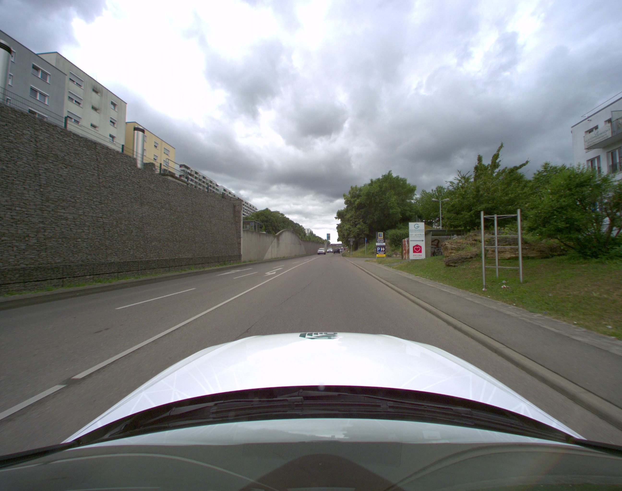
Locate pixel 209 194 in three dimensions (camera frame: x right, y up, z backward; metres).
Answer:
(-8.46, 3.95, -18.58)

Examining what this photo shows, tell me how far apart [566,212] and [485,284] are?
9.34 feet

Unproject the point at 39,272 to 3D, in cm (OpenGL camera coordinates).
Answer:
(-928, -95, -783)

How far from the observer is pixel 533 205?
773cm

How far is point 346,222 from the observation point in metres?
42.8

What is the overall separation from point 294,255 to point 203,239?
2666 cm

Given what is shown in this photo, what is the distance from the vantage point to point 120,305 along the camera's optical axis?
6488 millimetres

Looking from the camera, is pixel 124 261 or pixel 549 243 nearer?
pixel 549 243

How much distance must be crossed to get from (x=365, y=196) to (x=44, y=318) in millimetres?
39165

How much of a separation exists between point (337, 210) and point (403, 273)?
33205 millimetres

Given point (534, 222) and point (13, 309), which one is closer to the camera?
point (13, 309)

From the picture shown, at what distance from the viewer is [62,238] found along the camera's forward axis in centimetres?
879

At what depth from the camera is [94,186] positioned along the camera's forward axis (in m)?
10.2

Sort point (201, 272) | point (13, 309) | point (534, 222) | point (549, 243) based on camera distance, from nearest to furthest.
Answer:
point (13, 309) → point (534, 222) → point (549, 243) → point (201, 272)

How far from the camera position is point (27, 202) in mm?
7934

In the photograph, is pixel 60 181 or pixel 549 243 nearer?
pixel 549 243

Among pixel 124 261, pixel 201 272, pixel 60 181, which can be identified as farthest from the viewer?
pixel 201 272

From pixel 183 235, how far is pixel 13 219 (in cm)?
779

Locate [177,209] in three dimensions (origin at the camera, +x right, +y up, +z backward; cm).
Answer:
(-885, 217, -1493)

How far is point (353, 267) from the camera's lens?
17.1 metres

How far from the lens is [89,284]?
9.09 meters

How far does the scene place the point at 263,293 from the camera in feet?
26.0

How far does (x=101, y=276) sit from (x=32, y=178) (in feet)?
13.3
